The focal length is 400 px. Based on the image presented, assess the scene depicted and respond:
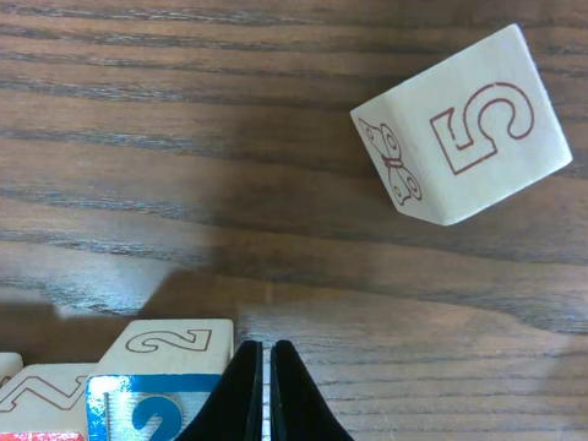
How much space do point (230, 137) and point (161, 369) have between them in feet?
0.20

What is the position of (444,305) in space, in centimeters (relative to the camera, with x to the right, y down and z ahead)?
(4.3, 2.5, 11.8)

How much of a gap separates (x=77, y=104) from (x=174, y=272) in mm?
51

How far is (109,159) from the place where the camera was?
10.2 cm

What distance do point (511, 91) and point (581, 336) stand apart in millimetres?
85

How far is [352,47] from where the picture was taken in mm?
105

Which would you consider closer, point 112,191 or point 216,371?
point 216,371

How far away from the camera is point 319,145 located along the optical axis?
0.11m

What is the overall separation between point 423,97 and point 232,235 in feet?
0.19

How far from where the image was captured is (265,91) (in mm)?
104

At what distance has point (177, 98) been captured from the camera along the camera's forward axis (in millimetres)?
102

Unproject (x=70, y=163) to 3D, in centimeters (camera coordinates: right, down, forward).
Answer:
(-6.0, -1.5, 10.1)

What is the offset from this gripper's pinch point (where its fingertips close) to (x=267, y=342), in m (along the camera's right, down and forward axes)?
(0.001, 0.001, 0.019)

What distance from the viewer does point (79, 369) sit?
4.09 inches

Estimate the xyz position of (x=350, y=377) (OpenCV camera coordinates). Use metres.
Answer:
(0.016, 0.046, 0.118)

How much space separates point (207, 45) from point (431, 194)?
6.7cm

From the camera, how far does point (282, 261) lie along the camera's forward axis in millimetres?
111

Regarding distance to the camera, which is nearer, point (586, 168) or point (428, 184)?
point (428, 184)

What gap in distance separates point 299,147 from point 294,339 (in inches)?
2.14

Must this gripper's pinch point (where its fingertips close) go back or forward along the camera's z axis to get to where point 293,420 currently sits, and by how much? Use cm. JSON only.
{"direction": "back", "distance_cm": 3.6}

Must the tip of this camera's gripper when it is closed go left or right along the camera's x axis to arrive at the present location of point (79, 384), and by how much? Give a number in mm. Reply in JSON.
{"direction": "left", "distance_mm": 47}

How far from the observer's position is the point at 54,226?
0.10 meters

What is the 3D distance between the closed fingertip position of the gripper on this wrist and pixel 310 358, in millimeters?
25

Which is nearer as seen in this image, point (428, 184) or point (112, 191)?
point (428, 184)

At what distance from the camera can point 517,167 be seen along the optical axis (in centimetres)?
8.2
